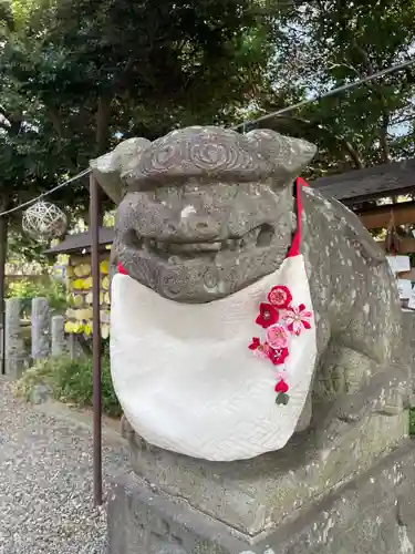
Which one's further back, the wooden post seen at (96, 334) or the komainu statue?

the wooden post

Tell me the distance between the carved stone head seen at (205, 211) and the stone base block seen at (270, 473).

0.63 metres

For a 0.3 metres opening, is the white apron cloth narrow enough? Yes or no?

no

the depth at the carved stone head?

1.40 metres

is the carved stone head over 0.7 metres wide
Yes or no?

no

